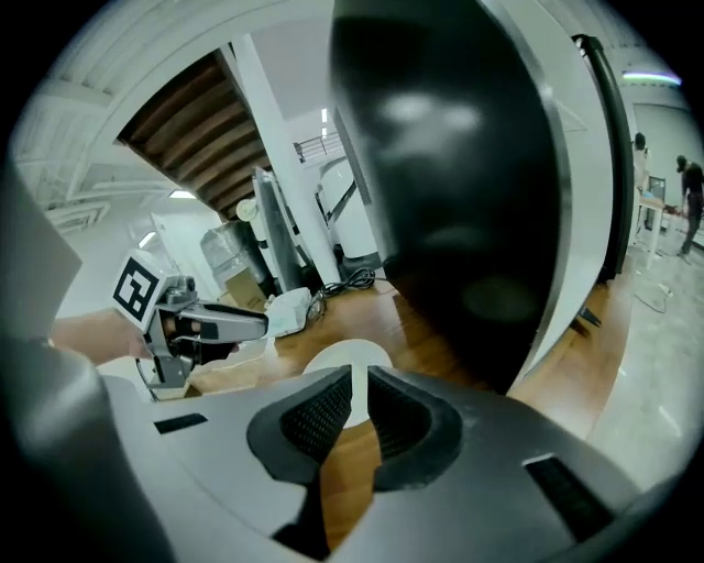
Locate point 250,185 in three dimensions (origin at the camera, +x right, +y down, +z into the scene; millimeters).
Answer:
(-2116, -2046, 2792)

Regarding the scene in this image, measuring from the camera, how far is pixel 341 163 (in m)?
1.386

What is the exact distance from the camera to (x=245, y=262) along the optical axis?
2431mm

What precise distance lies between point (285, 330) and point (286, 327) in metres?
0.012

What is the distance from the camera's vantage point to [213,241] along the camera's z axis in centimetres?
217.8

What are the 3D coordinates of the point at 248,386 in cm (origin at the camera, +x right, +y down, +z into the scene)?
(-133.3, 129.0, 170.4)

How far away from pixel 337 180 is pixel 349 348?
1.594 meters

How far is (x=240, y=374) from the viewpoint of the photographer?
1.609 metres

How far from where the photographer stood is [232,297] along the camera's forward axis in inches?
76.57

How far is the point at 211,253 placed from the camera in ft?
7.329

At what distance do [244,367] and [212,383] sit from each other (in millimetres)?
690

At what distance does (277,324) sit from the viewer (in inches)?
20.66

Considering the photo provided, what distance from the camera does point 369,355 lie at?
370 mm

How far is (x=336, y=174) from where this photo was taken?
1.447m

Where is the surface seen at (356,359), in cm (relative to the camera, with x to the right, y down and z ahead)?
(0.8, 17.5, 37.2)
